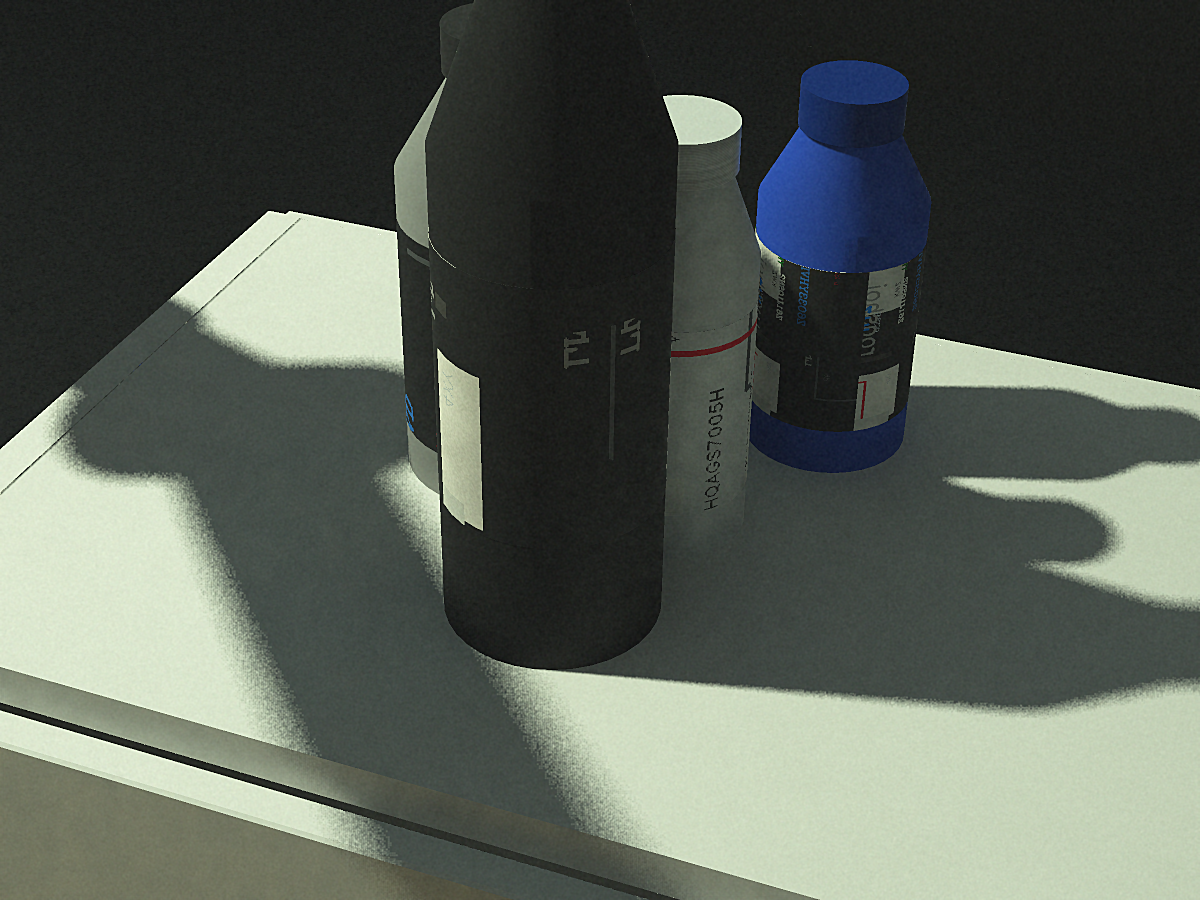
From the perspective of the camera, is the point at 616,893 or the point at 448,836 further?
the point at 448,836

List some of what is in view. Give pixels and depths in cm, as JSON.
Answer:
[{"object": "bottle", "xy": [839, 275], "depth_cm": 55.9}]

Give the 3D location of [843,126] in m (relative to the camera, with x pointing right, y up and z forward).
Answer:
(0.067, 0.089, 0.544)

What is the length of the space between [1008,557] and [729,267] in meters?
0.124

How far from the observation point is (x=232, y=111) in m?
3.416

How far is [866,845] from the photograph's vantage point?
1.540ft

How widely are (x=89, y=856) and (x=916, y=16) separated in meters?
3.126

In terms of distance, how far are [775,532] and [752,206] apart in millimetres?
2614

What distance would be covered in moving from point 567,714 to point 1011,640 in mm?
123

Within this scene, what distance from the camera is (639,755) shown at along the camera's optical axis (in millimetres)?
494

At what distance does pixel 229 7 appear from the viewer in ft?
12.484

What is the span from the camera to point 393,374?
0.640 meters

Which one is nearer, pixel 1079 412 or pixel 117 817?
pixel 117 817

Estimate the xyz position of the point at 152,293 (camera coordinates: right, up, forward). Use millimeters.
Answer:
(-655, 229, 2896)

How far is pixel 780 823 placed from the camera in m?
0.475

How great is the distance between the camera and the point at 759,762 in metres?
0.493

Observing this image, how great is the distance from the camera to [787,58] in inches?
143.08

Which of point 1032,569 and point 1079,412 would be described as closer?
point 1032,569
